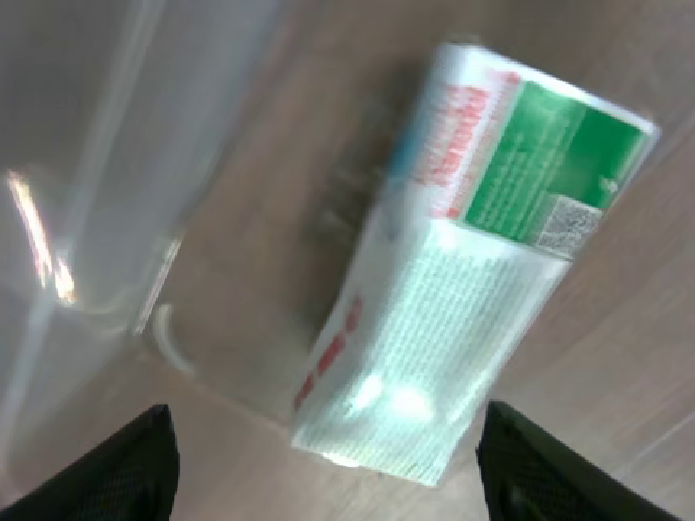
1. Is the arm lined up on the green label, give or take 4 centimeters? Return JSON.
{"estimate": false}
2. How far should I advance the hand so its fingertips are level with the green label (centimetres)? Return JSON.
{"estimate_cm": 3.6}
